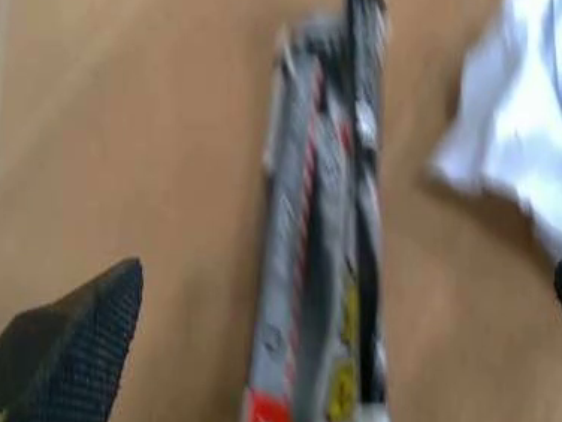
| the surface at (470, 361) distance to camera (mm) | 197 |
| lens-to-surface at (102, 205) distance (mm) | 234 |
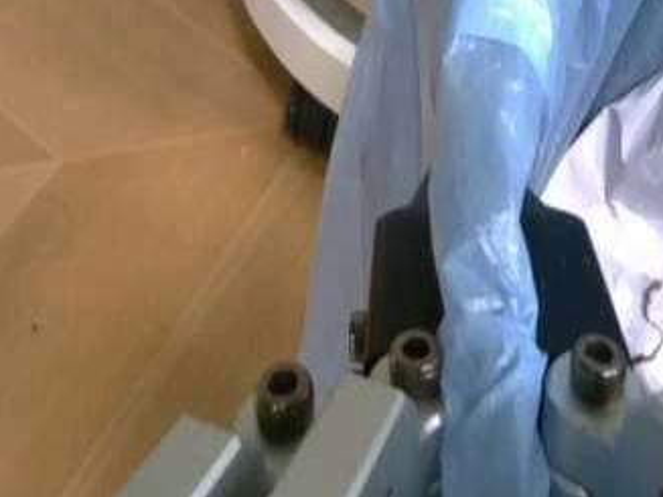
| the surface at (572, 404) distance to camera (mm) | 88 |
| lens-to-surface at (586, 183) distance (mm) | 192 |
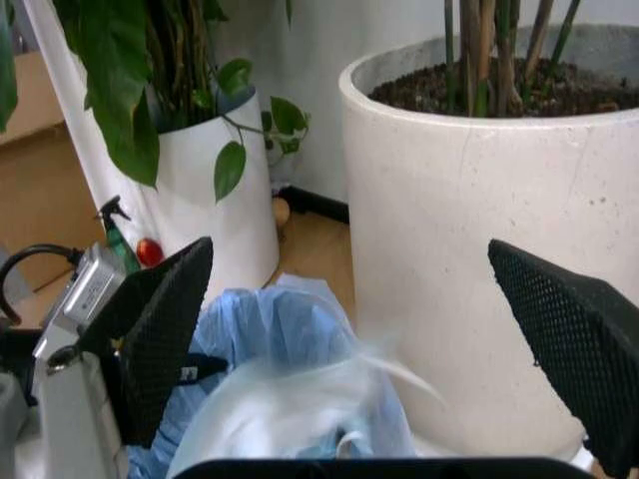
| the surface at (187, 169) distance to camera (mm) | 760 |
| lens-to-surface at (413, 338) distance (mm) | 409 |
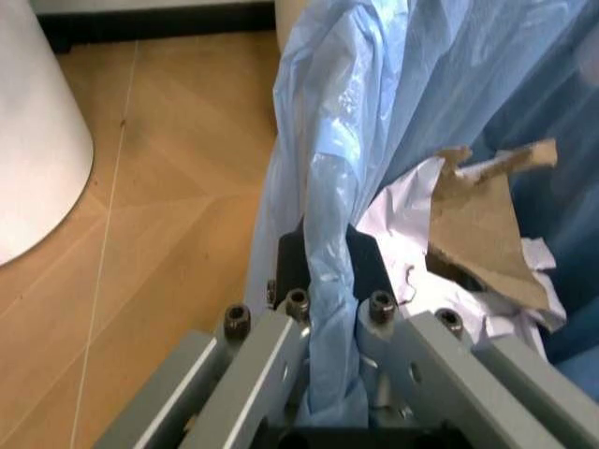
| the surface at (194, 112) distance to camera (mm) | 721 |
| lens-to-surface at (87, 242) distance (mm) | 545 |
